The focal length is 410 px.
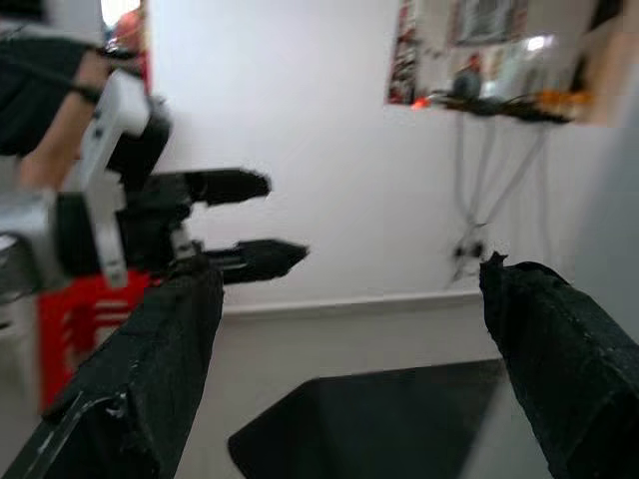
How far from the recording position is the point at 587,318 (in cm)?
7.2

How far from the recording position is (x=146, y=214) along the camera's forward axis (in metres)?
0.239

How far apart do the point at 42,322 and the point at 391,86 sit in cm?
112.1

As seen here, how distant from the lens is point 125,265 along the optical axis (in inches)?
9.17

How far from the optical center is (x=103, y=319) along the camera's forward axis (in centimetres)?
93.5

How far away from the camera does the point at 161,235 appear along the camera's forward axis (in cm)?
24.3

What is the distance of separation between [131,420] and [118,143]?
0.171 m

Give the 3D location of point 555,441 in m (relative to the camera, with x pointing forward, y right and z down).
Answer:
(0.074, 0.043, 0.038)

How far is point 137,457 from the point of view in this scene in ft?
0.206

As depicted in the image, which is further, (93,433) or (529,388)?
(529,388)

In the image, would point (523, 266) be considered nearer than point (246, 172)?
Yes

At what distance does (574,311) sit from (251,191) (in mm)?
249

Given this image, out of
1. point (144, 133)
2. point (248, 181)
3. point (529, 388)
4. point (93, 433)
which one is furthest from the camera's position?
point (248, 181)

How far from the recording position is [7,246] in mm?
212

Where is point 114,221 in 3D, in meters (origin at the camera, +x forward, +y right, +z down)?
(0.221, -0.113, -0.007)

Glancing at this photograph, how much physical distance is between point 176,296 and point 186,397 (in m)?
0.020

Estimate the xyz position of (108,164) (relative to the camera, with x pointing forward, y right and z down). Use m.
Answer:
(0.206, -0.109, -0.036)

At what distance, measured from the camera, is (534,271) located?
9.4 centimetres

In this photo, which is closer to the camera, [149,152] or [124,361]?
[124,361]

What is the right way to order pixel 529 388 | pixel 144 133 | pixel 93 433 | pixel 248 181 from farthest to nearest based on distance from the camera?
pixel 248 181 → pixel 144 133 → pixel 529 388 → pixel 93 433

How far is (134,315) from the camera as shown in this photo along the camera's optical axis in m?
0.075

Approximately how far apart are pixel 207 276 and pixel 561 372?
0.244 feet

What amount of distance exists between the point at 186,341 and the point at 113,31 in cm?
120.1
